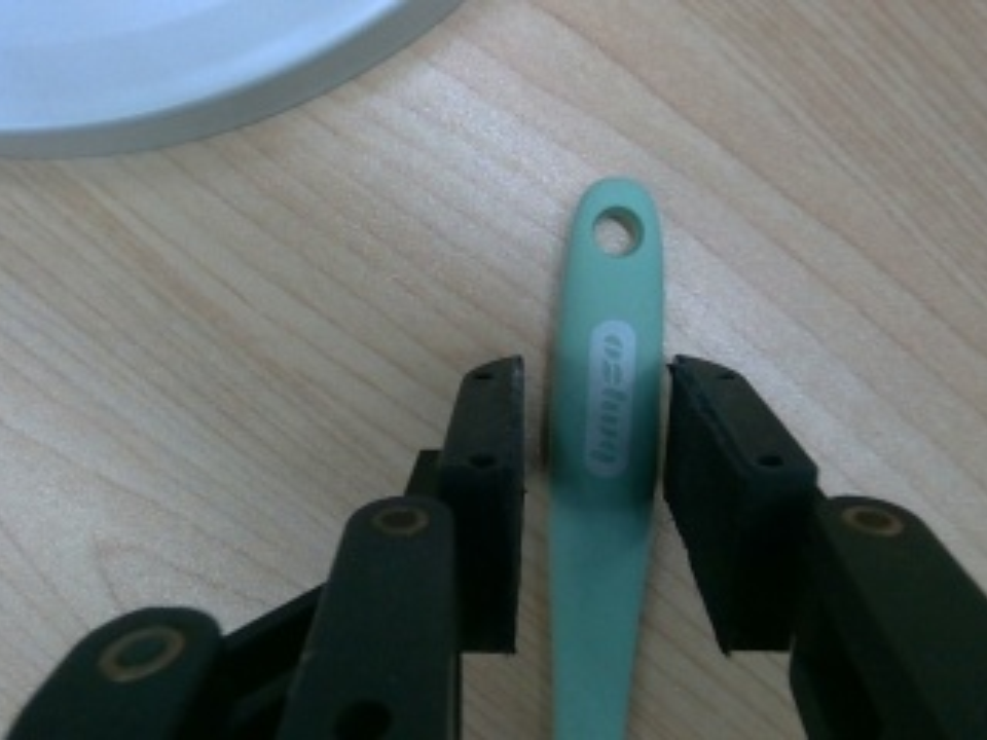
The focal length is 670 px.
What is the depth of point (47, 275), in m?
0.11
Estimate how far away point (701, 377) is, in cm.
8.9
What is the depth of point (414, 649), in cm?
5.2
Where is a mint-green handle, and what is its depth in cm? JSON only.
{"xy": [612, 291], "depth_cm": 10.7}
